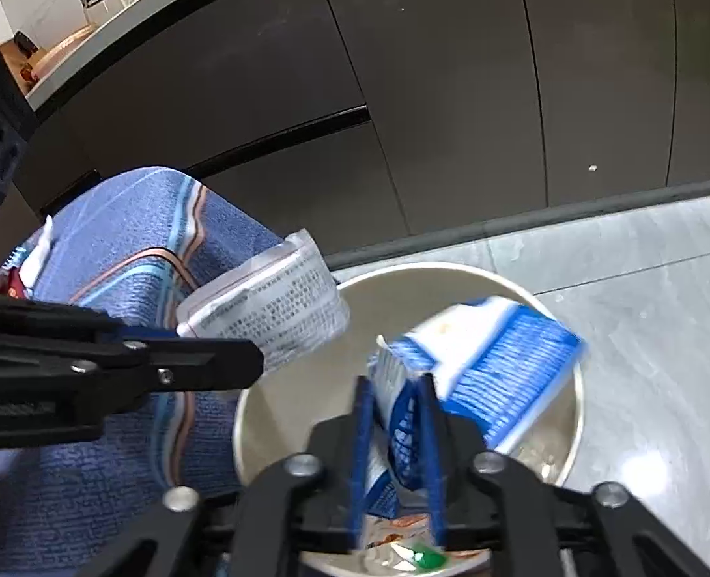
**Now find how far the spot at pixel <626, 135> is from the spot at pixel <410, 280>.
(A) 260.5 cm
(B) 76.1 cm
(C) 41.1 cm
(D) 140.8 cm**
B

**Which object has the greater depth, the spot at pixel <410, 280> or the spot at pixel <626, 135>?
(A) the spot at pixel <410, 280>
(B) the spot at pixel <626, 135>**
B

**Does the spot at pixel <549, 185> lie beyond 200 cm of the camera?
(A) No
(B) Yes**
A

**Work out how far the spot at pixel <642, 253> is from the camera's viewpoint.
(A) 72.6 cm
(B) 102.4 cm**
A

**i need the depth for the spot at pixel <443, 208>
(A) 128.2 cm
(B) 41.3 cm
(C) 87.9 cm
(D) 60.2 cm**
C

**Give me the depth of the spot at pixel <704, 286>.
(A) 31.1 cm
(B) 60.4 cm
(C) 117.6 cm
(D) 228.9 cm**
B

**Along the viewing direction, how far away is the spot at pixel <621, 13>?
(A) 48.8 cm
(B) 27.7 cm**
A

